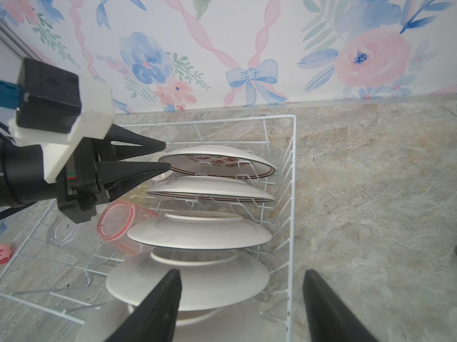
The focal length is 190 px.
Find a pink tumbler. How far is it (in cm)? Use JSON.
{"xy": [122, 214], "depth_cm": 31.4}
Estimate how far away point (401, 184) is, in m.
0.339
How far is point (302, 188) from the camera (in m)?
0.380
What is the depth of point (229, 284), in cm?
18.5
